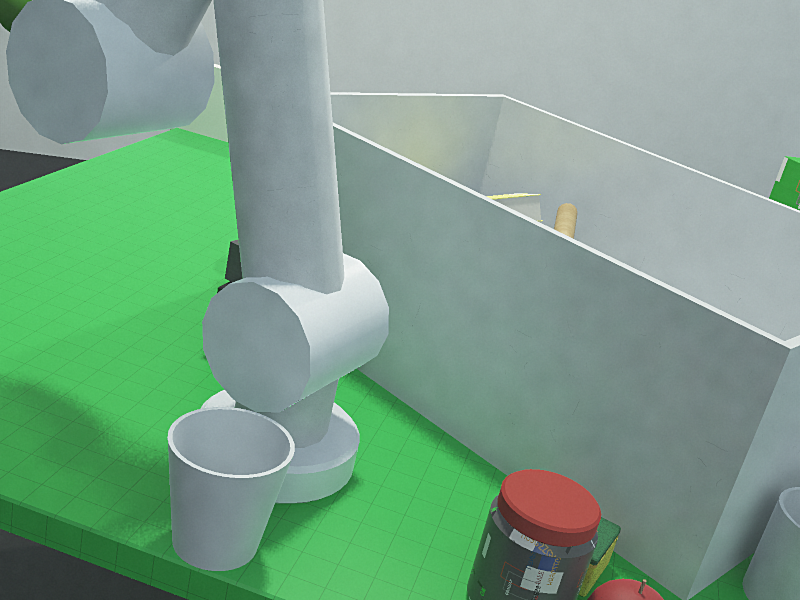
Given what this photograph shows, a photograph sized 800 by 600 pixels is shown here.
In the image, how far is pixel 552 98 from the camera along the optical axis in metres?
4.364

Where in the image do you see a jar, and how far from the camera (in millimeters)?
(535,539), 628 millimeters

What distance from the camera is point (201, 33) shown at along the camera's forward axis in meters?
0.727

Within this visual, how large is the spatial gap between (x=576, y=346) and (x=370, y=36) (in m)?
3.485

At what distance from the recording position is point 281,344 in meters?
0.690

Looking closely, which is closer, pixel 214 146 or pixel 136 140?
pixel 214 146

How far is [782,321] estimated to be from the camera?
41.51 inches

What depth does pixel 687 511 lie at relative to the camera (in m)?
0.724

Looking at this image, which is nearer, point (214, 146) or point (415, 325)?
point (415, 325)

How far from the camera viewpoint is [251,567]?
2.194 feet

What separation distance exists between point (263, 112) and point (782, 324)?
0.660m

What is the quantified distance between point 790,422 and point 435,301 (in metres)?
0.316

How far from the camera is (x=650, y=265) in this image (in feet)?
3.805

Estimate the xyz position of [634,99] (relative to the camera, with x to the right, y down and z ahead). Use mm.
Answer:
(1083, -926, 4459)

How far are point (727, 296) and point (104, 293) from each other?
685 mm

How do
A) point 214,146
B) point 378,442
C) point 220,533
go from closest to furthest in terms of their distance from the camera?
point 220,533 < point 378,442 < point 214,146

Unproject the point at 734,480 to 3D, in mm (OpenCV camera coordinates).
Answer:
(240, 130, 693)

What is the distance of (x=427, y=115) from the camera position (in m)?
1.192
